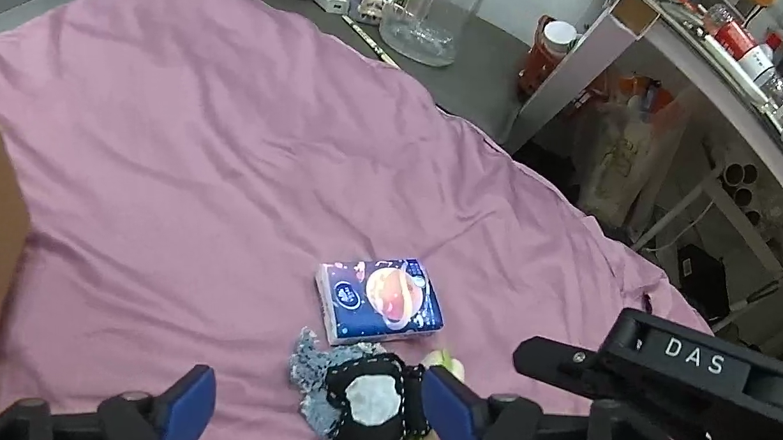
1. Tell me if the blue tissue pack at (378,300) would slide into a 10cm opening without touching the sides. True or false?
True.
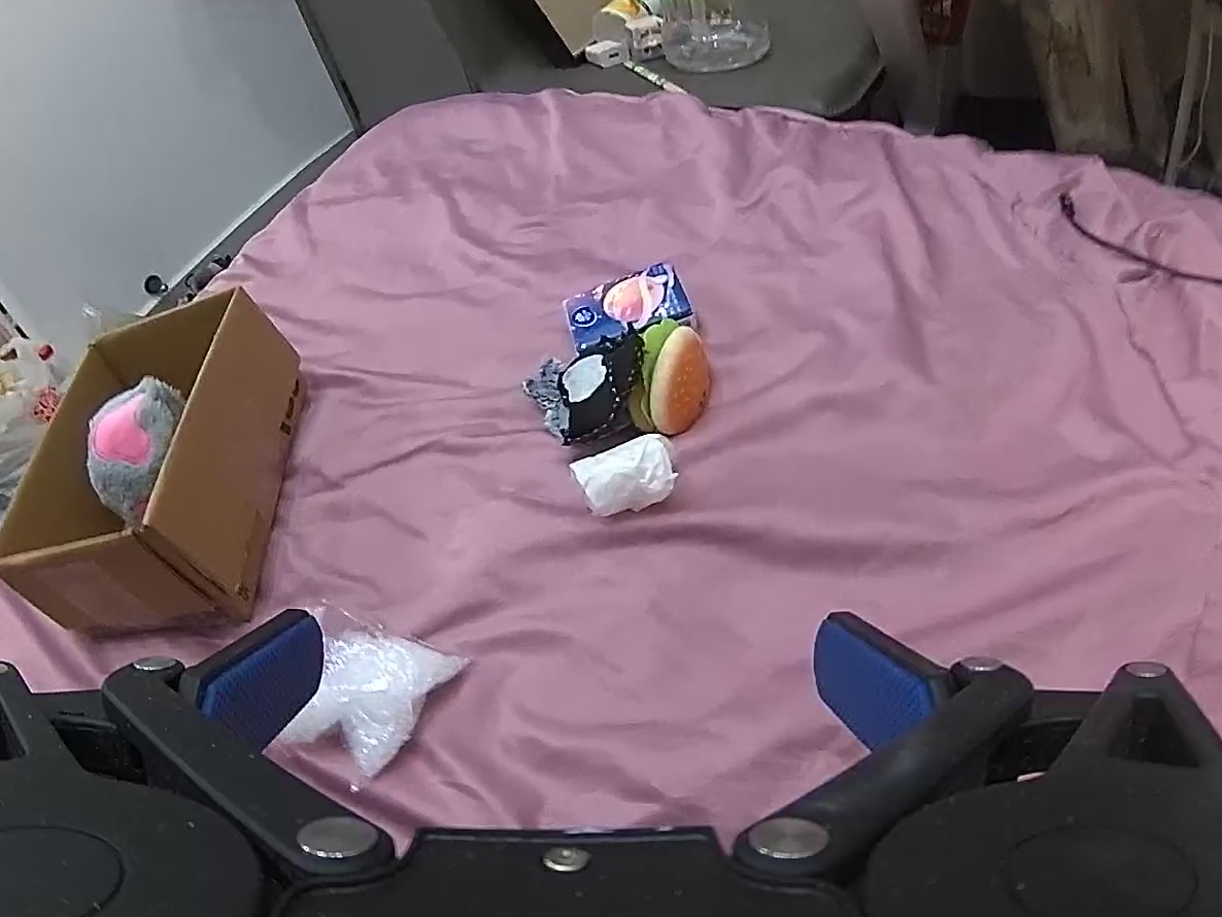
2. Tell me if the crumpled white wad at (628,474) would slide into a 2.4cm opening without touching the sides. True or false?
False.
